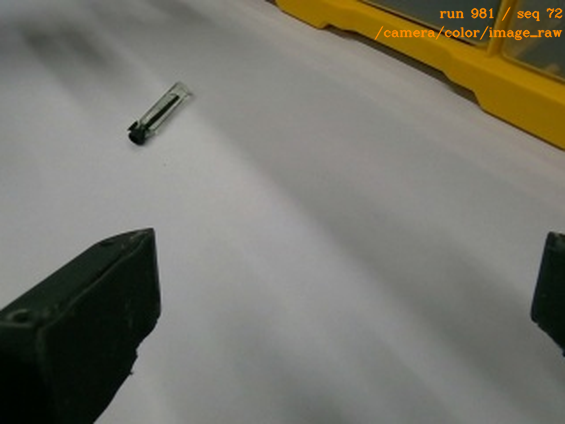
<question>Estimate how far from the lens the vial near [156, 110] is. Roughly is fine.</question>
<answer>24 centimeters</answer>
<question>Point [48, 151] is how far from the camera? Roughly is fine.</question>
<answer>24 centimeters</answer>
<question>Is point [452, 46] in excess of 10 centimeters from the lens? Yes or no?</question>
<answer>Yes</answer>
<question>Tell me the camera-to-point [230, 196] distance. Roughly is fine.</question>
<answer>20 centimeters</answer>
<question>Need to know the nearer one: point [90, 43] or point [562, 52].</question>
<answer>Point [562, 52]</answer>
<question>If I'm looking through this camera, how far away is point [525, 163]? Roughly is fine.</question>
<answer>18 centimeters</answer>
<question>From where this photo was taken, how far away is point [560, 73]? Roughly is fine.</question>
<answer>18 centimeters</answer>
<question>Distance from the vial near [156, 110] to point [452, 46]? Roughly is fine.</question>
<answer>18 centimeters</answer>
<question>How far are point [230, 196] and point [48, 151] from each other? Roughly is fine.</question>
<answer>13 centimeters</answer>
